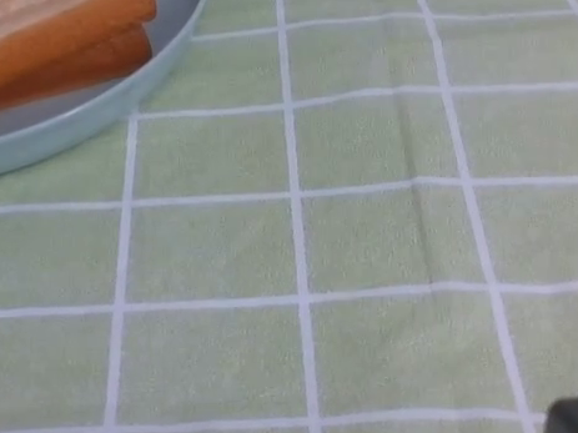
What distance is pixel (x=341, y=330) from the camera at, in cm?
28.3 cm
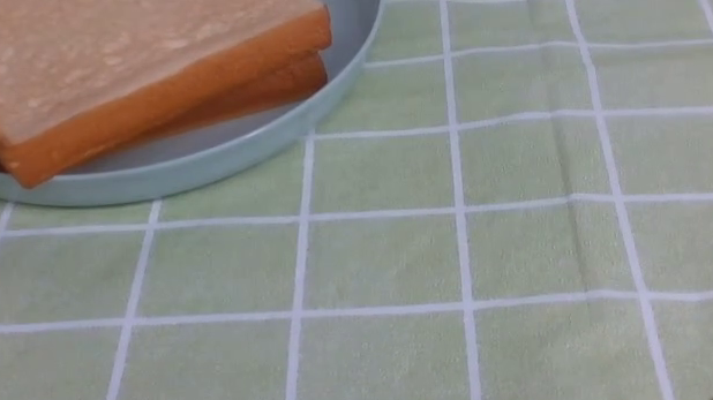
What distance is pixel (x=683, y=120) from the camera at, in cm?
33.7 cm
